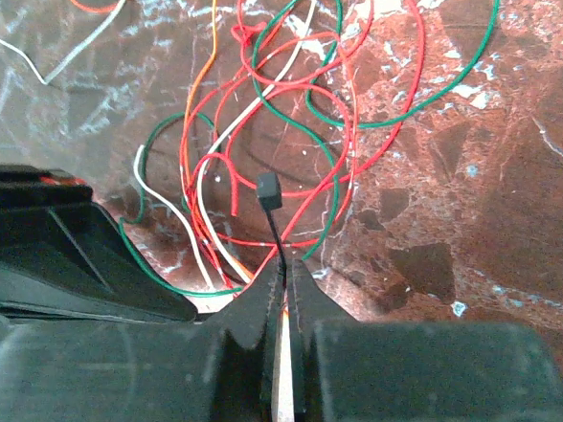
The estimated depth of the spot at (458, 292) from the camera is 15.4 cm.
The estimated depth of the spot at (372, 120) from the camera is 17.8 cm.
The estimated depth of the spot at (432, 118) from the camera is 16.6 cm.
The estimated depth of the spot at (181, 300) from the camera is 16.0 cm.
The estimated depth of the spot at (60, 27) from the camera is 30.0 cm.
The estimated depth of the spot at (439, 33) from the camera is 16.8 cm.
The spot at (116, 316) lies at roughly 14.3 cm from the camera.
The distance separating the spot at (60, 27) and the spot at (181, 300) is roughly 26.6 cm.
